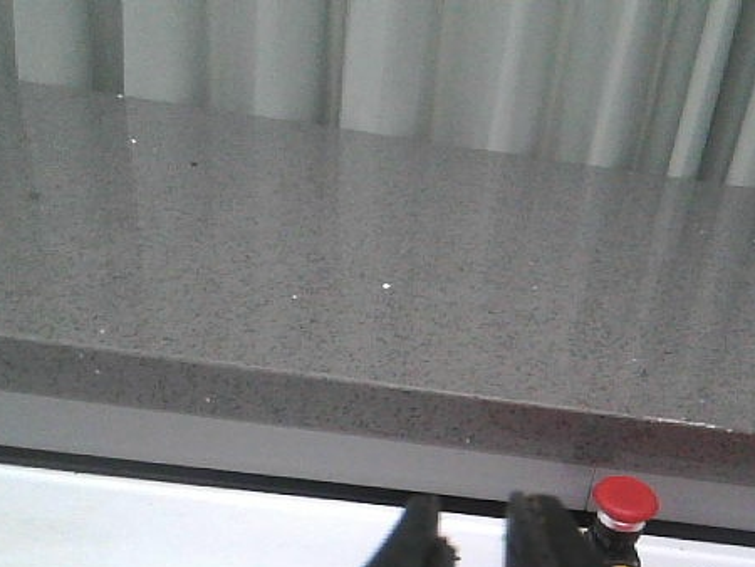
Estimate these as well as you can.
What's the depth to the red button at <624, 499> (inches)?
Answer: Looks like 19.1 inches.
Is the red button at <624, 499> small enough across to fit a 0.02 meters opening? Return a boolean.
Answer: false
